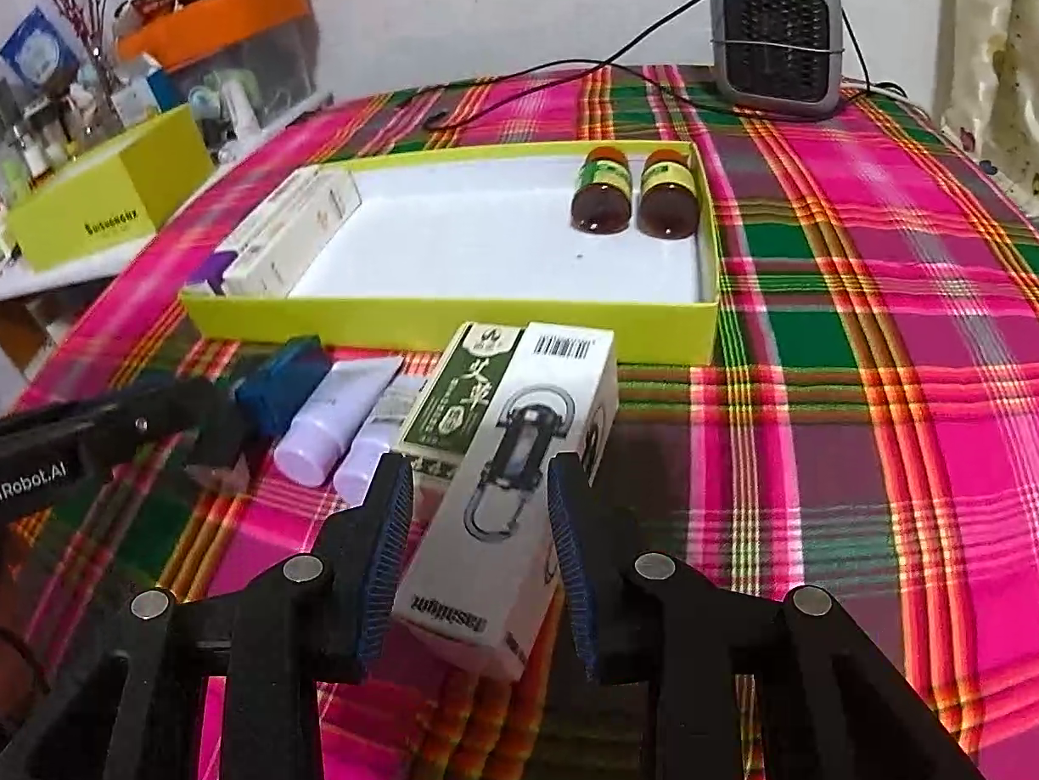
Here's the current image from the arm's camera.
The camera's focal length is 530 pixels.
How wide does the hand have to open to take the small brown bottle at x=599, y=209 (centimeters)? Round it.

3 cm

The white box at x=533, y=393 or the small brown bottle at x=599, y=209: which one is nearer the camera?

the white box

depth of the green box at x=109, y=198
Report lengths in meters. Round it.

0.44 m

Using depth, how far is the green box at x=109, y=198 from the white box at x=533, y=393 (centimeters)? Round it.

53 cm

